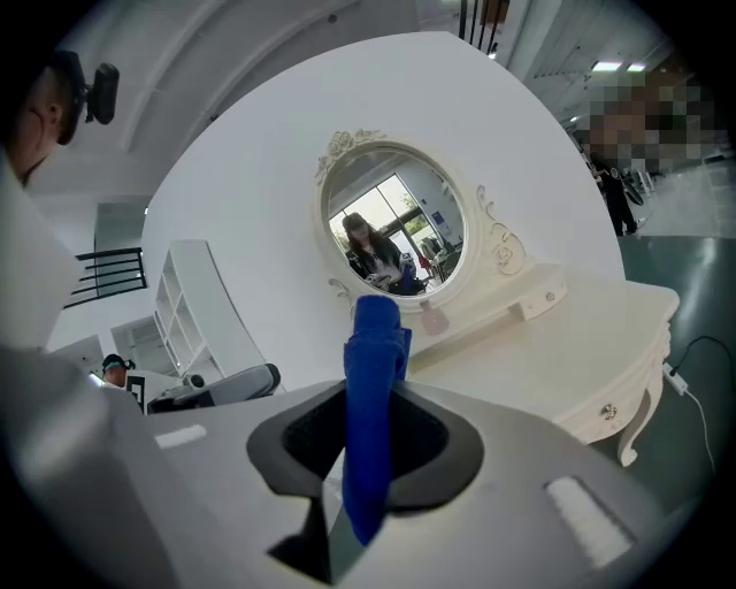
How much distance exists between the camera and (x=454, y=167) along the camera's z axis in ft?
1.459

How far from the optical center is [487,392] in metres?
0.302

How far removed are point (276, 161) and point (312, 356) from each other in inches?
35.68

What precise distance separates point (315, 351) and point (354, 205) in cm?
65.1

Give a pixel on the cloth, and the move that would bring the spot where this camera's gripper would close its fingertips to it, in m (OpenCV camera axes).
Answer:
[370, 357], offset (0.008, -0.019, -0.016)

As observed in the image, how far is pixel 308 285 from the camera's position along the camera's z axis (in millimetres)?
696

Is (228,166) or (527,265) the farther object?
(228,166)

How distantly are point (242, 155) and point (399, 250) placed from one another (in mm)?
956

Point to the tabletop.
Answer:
(576, 341)

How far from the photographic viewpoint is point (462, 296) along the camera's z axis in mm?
528

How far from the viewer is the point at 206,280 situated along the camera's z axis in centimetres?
78.6

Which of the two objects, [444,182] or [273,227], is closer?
[444,182]

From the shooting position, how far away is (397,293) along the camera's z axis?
0.598m

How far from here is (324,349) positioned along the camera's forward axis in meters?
0.755

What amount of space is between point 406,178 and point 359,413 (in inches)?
25.83

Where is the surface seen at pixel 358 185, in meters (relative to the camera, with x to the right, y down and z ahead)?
(-0.036, -0.392, 0.572)

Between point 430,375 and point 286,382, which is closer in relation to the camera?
point 430,375

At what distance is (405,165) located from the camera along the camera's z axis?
516 mm

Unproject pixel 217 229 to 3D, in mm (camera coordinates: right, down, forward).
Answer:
(-886, -379, 803)
